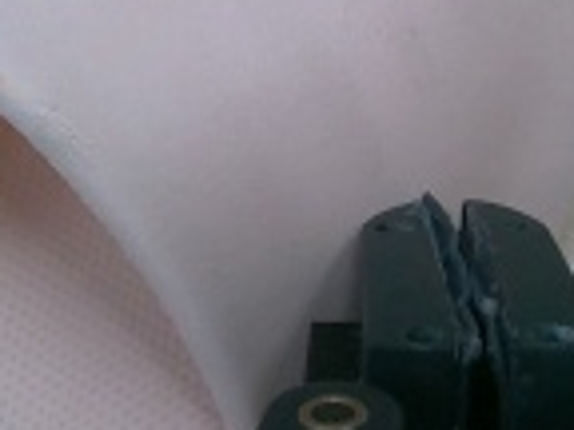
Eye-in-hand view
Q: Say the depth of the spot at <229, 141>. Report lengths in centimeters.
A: About 9 cm.
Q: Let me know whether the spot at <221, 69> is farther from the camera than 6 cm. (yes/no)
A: Yes.
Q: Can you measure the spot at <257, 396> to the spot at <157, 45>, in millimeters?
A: About 39 mm.
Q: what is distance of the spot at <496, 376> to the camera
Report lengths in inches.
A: About 3 in.
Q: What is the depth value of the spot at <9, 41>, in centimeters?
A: About 9 cm.
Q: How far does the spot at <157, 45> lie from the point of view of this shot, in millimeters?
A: About 93 mm.
